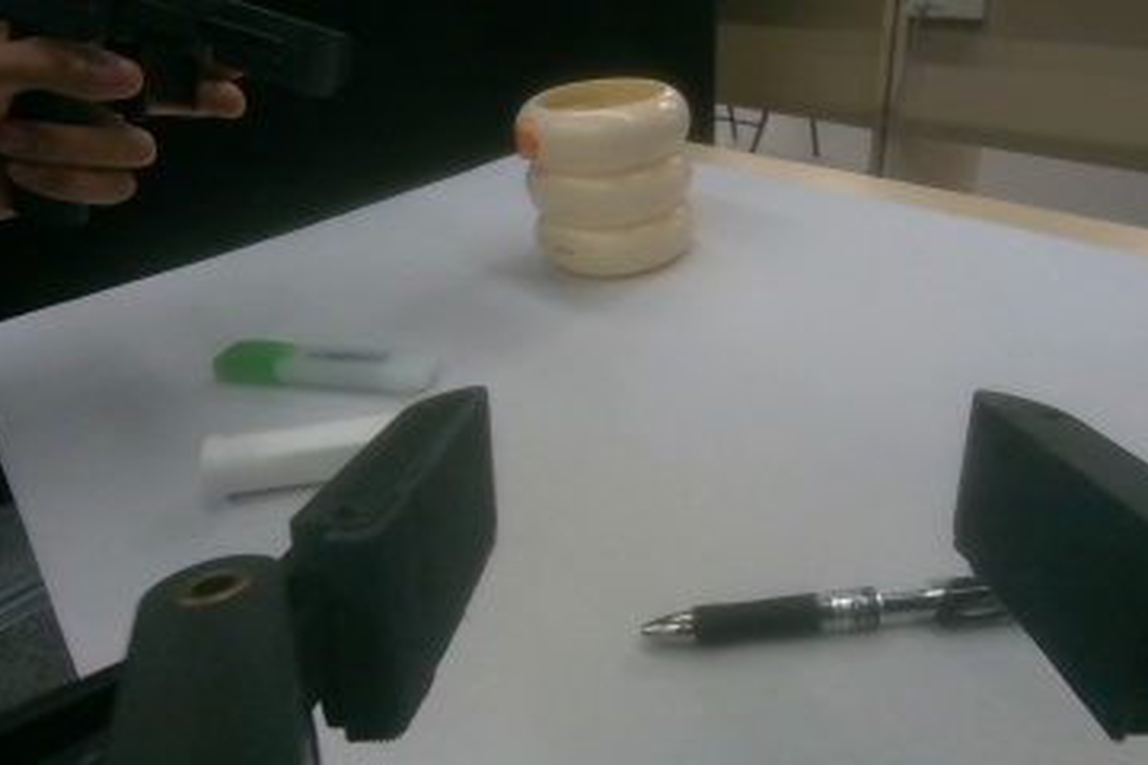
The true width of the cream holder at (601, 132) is 0.096 m.
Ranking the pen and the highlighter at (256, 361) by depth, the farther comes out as the highlighter.
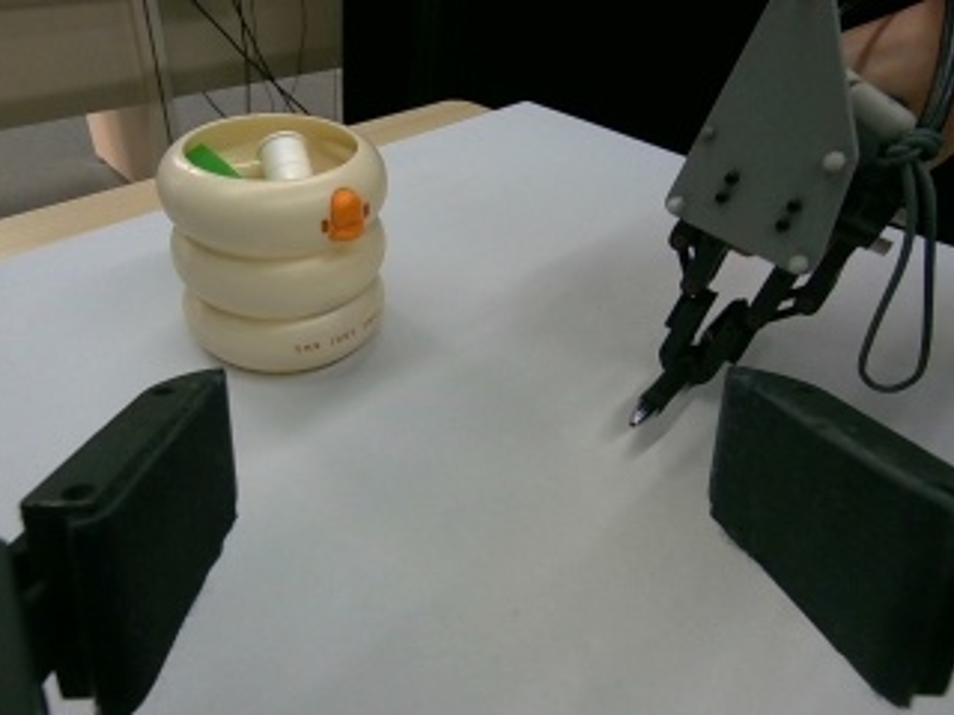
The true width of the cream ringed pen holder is 0.096 m.
